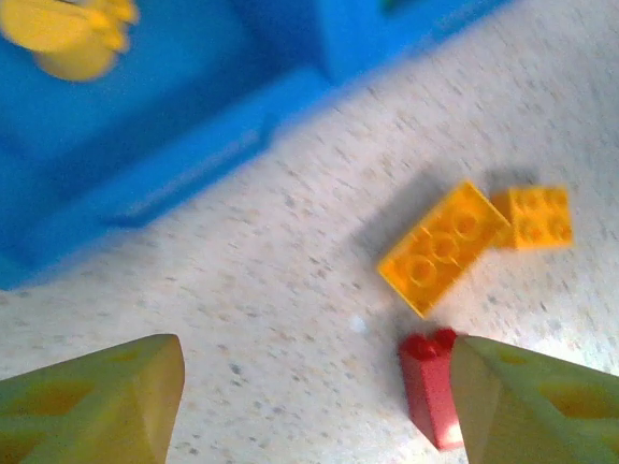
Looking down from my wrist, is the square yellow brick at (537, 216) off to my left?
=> no
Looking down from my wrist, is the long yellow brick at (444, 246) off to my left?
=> no
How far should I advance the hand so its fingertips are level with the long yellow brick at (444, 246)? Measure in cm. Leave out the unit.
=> 10.4
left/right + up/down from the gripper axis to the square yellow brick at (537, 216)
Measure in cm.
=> right 11.0; down 2.6
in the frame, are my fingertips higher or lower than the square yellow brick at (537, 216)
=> lower
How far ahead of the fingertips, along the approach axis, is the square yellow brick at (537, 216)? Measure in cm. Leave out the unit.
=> 11.7
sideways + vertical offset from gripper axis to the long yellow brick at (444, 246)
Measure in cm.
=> right 6.2; down 3.6
